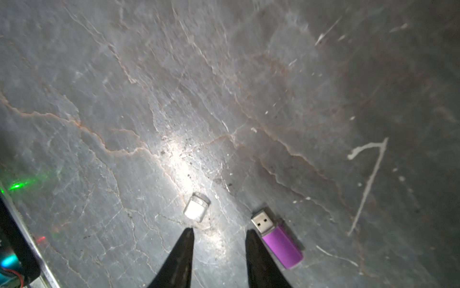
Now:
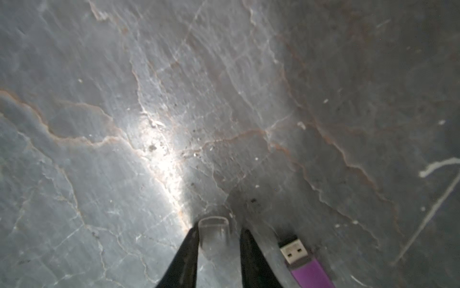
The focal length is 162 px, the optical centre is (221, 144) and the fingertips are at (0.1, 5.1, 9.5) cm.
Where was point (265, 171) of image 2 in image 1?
[235, 162]
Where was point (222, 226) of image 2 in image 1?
[210, 205]
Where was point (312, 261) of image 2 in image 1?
[276, 228]
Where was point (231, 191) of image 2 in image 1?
[214, 179]
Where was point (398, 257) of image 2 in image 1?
[352, 228]
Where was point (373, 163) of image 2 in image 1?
[310, 151]
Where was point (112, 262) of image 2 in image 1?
[140, 236]
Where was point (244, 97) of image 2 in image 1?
[214, 116]
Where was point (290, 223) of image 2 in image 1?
[258, 200]
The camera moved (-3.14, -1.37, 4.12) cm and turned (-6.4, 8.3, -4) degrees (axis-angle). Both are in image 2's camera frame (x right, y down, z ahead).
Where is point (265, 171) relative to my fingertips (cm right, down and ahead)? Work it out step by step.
Same point in image 1: (235, 162)
Lens distortion: small
Corrected for the turn = (235, 162) rotated by (6.4, -8.3, 4) degrees = (211, 144)
Parallax in x = 211 - 265 = -54 px
Pixels from centre = 211 - 221 = -10 px
Depth = (focal length * move right - pixels from centre * move ahead) / parallax = (162 * (-3.14) - (-10) * 4.12) / (-54) = (-508.68 - (-41.2)) / (-54) = -467.48 / (-54) = 8.7 cm
Right of the camera: about 2.4 cm
Down from the camera: about 1.3 cm
Offset = (right, down, depth) - fingertips = (2.4, 1.3, 8.7) - (0.1, 5.1, 9.5) = (2.3, -3.8, -0.8) cm
Would the fingertips close on that exact spot? no
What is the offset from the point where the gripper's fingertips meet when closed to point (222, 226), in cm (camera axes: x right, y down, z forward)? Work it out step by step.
Same point in image 1: (210, 205)
Lens distortion: small
Corrected for the turn = (210, 205) rotated by (6.4, -8.3, 4) degrees = (183, 184)
Parallax in y = 184 - 226 = -42 px
Pixels from centre = 184 - 144 = 40 px
Depth = (focal length * move down - pixels from centre * move ahead) / parallax = (162 * (-1.37) - 40 * 4.12) / (-42) = (-221.94 - 164.8) / (-42) = -386.74 / (-42) = 9.2 cm
Right of the camera: about 0.0 cm
Down from the camera: about 4.4 cm
Offset = (right, down, depth) - fingertips = (0.0, 4.4, 9.2) - (0.1, 5.1, 9.5) = (-0.1, -0.7, -0.3) cm
Would the fingertips close on that exact spot? yes
